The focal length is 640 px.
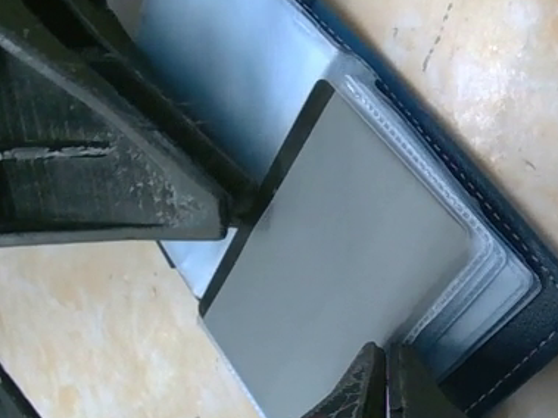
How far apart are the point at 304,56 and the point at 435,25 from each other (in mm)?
34

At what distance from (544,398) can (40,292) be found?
0.823 feet

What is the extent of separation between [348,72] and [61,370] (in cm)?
22.5

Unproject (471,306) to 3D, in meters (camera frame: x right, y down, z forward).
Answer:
(0.041, 0.021, 0.130)

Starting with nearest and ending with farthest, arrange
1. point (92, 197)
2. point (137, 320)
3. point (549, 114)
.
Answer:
point (549, 114)
point (92, 197)
point (137, 320)

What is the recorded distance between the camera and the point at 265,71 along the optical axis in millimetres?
171

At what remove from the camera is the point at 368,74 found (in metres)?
0.15

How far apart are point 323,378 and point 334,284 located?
0.03m

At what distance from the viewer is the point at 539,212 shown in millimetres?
126

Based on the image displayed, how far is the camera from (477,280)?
12.8 cm

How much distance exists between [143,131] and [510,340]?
97 millimetres

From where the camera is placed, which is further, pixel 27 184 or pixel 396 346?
pixel 27 184

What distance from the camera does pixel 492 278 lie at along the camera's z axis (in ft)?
0.41

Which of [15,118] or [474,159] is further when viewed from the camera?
[15,118]

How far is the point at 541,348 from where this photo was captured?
0.12m

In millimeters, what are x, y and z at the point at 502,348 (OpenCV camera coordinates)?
(47, 29, 127)

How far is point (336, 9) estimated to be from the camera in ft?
0.54

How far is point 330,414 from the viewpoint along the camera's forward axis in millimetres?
97

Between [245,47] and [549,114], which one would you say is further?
[245,47]

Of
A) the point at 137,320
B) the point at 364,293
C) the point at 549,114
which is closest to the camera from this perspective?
the point at 549,114

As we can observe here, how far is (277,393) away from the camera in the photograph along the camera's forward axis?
176mm

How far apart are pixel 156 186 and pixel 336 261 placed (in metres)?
0.05

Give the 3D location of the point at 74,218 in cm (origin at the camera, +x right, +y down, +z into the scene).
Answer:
(-5.2, 0.3, 18.0)
